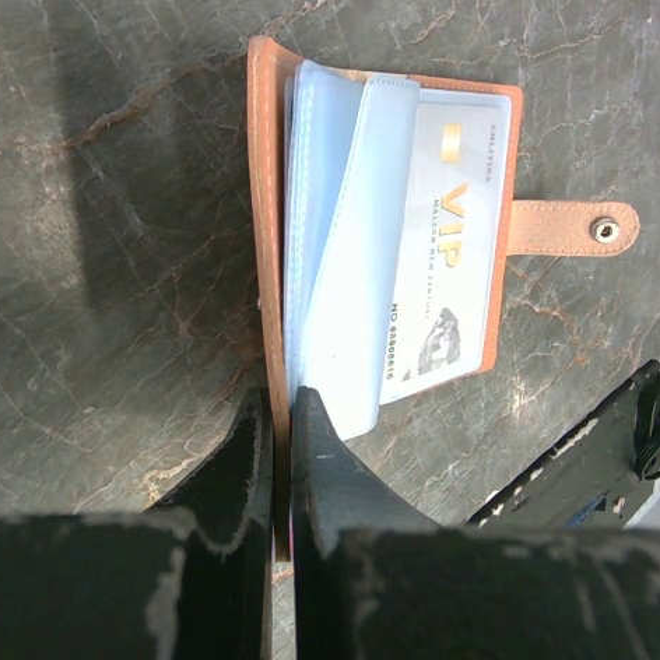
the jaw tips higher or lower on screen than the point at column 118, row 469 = higher
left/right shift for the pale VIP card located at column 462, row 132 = right: 5.6 centimeters
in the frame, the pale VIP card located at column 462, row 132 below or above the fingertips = above
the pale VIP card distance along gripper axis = 8.6 centimeters
